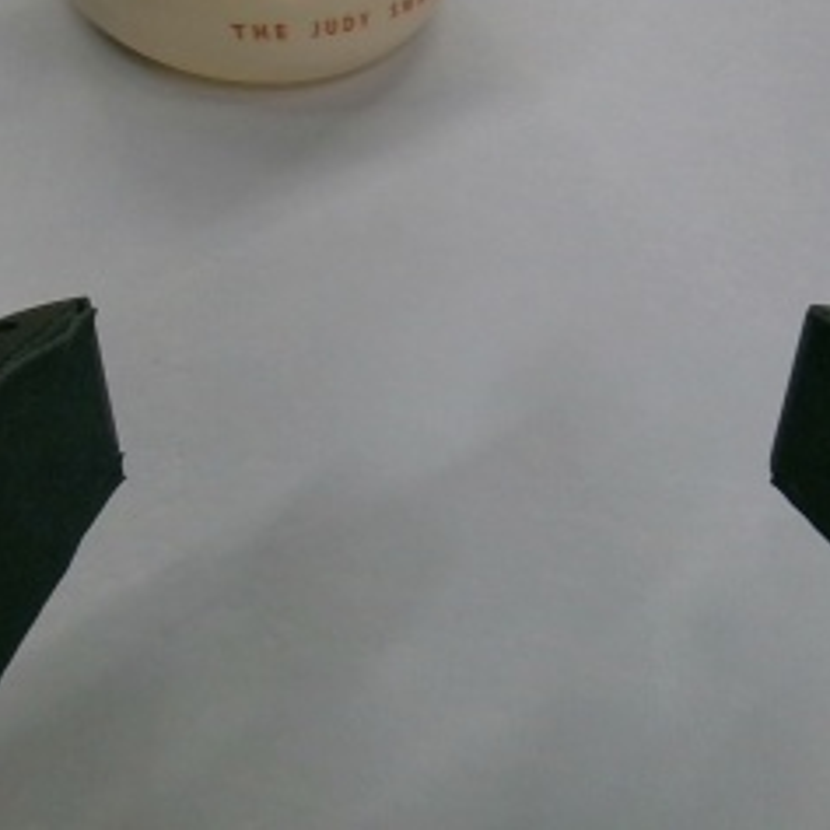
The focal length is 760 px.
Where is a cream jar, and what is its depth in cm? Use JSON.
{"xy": [229, 33], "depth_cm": 16.5}
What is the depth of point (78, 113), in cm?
17.6
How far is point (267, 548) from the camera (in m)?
0.133
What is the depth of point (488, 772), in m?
0.120
